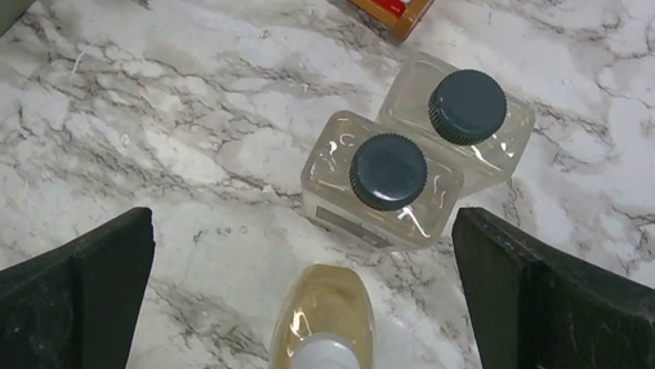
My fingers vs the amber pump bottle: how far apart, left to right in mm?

right 5 millimetres

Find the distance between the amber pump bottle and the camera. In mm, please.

approximately 210 millimetres

